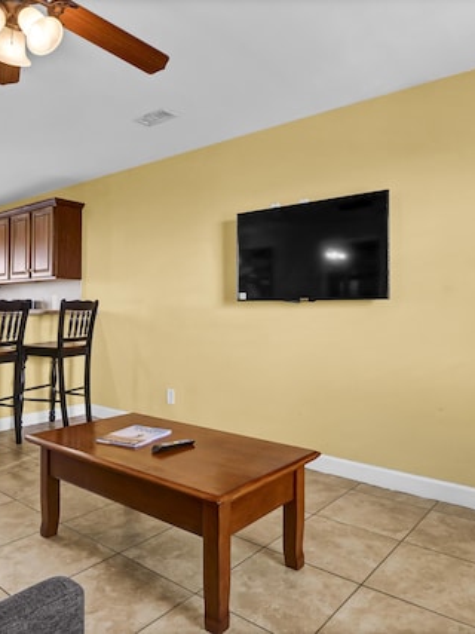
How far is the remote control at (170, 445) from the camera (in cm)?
212.3
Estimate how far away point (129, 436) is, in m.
2.287
